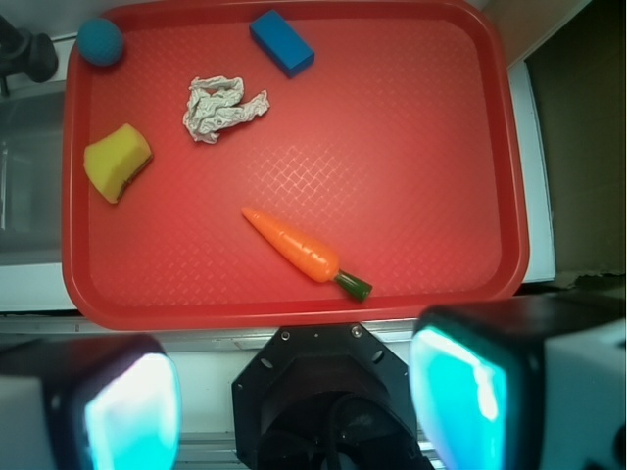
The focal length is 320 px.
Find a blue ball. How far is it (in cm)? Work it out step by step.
Location: (101, 41)
Edges: (76, 42), (123, 42)
Size in pixels = 123 − 76 = 47 px
Physical size ≈ 4.1 cm
Depth = focal length × physical size / size in pixels = 320 × 4.1 / 47 = 27.9 cm
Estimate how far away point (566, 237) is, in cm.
28.6
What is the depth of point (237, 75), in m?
0.298
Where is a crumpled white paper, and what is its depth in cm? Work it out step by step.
Location: (220, 107)
Edges: (187, 110), (266, 110)
Size in pixels = 266 − 187 = 79 px
Physical size ≈ 6.8 cm
Depth = focal length × physical size / size in pixels = 320 × 6.8 / 79 = 27.5 cm
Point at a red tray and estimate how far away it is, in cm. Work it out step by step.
Location: (500, 147)
Edges: (63, 169), (518, 152)
Size in pixels = √((518 − 63)² + (169 − 152)²) = 455 px
Physical size ≈ 41.5 cm
Depth = focal length × physical size / size in pixels = 320 × 41.5 / 455 = 29.2 cm
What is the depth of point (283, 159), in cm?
29.4
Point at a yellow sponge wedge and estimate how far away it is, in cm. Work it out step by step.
Location: (116, 162)
Edges: (93, 185), (135, 130)
Size in pixels = √((135 − 93)² + (185 − 130)²) = 69 px
Physical size ≈ 5.8 cm
Depth = focal length × physical size / size in pixels = 320 × 5.8 / 69 = 26.9 cm
